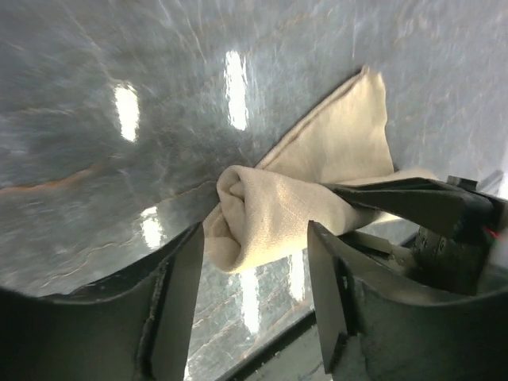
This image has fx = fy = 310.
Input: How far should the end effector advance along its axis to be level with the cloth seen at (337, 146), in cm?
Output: around 10.2 cm
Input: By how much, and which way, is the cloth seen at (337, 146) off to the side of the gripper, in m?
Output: right by 0.064 m
